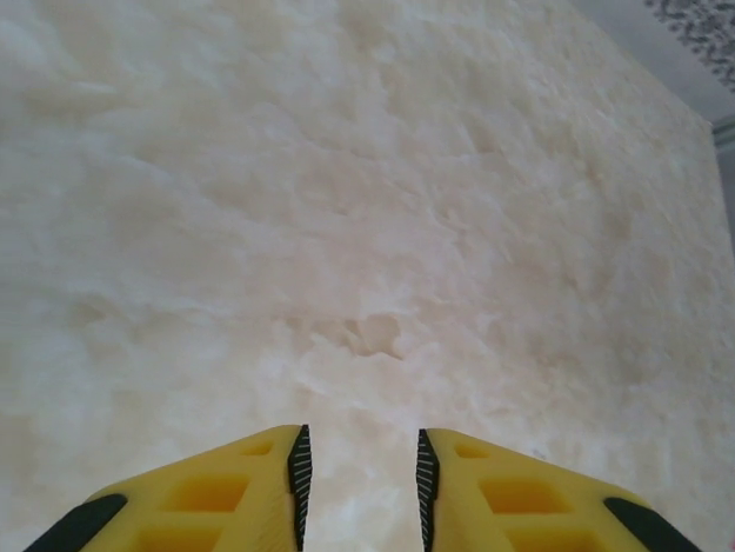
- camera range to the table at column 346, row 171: 0.29 metres.
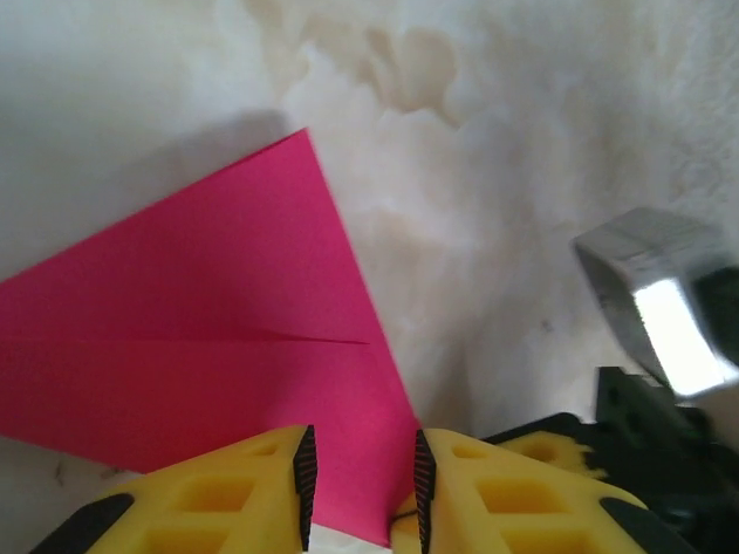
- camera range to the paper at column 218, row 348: 0.10 metres.
